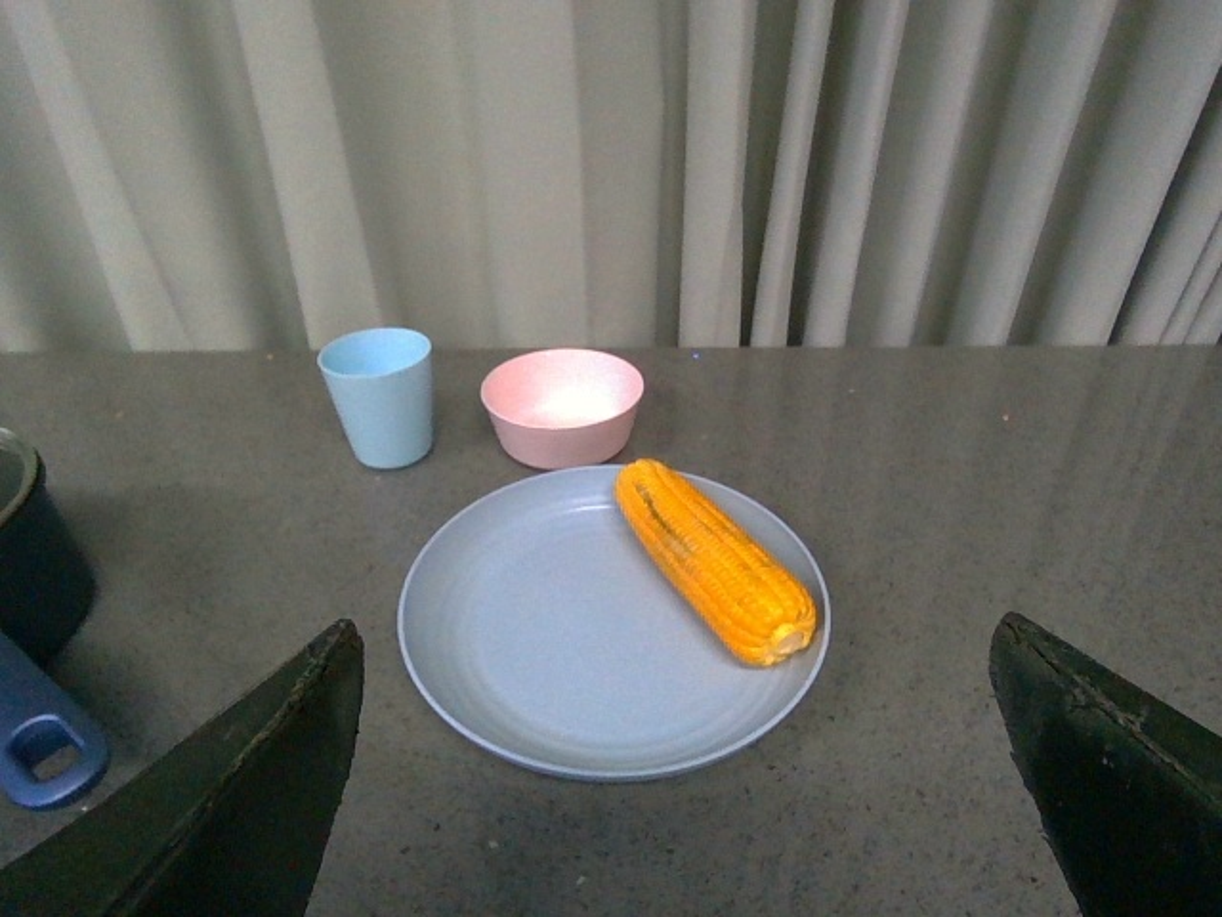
What's the distance to the plate @ (518,652) from the camera position? Write "skip" for anything that's not in the picture.

40.0 centimetres

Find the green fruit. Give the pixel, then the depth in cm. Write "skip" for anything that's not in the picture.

skip

